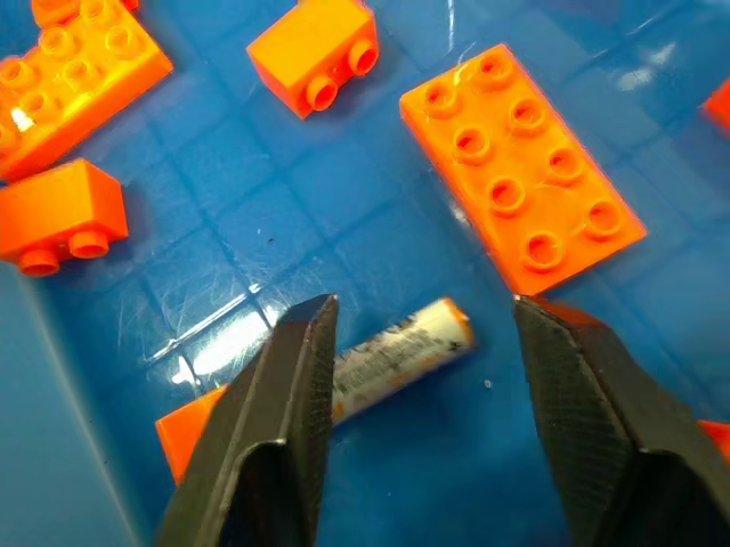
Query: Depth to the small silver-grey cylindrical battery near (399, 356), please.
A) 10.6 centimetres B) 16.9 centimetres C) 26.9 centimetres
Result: A) 10.6 centimetres
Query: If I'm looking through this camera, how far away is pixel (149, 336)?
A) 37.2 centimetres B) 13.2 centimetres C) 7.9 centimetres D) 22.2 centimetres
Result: B) 13.2 centimetres
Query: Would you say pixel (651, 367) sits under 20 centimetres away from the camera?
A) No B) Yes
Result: B) Yes
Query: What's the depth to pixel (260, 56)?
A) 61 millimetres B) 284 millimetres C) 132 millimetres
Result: C) 132 millimetres
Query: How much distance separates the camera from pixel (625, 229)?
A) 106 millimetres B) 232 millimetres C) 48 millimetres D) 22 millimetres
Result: A) 106 millimetres
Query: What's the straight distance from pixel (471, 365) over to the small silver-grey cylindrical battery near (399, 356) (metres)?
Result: 0.020 metres.
